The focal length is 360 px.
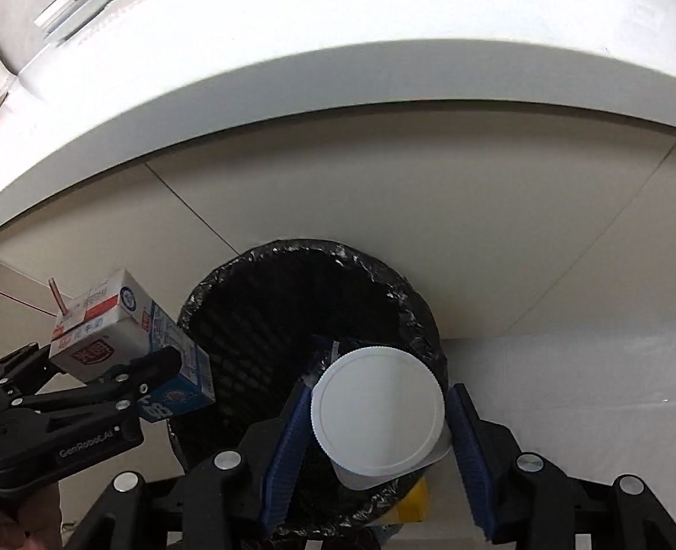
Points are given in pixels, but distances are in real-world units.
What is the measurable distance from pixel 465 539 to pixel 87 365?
91.5cm

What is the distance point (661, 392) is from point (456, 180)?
1.031 metres

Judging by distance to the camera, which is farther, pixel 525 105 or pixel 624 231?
pixel 624 231

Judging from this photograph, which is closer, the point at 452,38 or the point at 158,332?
the point at 452,38

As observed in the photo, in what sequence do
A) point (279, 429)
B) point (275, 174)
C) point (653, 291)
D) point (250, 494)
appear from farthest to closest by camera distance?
point (653, 291), point (275, 174), point (279, 429), point (250, 494)

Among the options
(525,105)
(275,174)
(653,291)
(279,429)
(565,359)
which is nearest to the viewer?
(279,429)

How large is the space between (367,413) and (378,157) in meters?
0.180

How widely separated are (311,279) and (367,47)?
0.891 feet

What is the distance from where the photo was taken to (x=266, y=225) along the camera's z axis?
32.1 cm

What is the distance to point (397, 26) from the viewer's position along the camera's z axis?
13.1 centimetres

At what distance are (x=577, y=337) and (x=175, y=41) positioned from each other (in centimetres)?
101.6

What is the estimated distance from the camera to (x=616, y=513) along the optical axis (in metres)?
0.043

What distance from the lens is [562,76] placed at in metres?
0.124

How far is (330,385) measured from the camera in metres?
0.099

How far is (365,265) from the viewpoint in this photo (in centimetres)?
31.5

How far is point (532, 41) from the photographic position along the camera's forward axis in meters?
0.115

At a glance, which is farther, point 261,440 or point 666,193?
point 666,193

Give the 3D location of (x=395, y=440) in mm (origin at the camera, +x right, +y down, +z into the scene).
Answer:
(15, 44, 87)

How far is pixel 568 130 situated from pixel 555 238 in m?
0.158

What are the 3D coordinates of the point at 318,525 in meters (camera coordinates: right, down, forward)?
(-0.023, 0.210, 0.247)

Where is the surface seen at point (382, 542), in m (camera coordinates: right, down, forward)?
(0.093, 0.673, 0.710)

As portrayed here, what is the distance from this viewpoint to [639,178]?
0.192m

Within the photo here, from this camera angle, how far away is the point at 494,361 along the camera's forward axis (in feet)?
2.695
